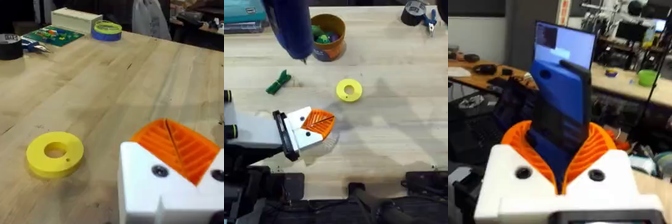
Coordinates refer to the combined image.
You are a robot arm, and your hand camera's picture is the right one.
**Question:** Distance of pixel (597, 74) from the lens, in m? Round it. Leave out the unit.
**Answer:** 2.5

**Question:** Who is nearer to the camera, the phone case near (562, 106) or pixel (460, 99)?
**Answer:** phone case near (562, 106)

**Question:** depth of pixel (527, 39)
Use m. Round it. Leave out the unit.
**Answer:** 3.2

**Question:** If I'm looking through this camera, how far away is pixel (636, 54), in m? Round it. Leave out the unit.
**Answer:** 5.1

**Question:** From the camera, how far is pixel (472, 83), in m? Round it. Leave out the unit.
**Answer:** 1.7

